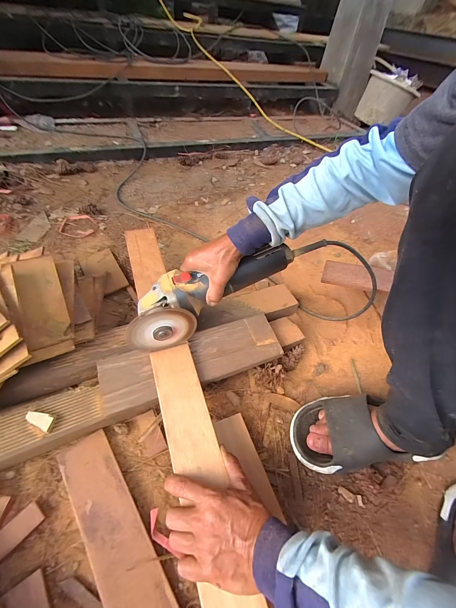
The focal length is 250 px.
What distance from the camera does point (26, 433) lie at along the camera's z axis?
0.356m

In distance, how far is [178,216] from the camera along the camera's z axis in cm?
77.7

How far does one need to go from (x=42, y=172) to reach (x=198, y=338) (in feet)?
2.897

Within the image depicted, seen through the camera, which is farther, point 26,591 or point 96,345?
point 96,345

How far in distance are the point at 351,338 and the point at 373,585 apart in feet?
1.379

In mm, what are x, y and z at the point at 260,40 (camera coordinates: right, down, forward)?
(172, -1411, 1356)

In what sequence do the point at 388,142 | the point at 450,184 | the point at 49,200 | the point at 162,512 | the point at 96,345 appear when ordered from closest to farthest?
the point at 450,184 < the point at 388,142 < the point at 162,512 < the point at 96,345 < the point at 49,200

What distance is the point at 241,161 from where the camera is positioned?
104.0 centimetres

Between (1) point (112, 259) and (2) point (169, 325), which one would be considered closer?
(2) point (169, 325)

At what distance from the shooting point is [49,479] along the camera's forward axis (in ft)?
1.163

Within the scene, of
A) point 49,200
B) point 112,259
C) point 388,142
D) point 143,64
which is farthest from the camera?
point 143,64

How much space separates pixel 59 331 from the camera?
403 millimetres

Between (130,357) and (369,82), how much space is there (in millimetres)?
1721

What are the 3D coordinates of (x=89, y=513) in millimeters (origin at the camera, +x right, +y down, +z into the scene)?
(-179, 272, 328)

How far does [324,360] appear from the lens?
0.518 meters

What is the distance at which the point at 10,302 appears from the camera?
38.5cm

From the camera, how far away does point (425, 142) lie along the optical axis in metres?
0.237

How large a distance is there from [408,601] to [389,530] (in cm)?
25.3

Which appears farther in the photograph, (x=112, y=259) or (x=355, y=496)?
(x=112, y=259)

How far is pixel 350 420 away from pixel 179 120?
133.1 centimetres

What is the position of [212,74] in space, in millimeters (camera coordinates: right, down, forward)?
(-73, -1049, 1157)

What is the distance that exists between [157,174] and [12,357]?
0.819 meters

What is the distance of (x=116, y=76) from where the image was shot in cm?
103.6
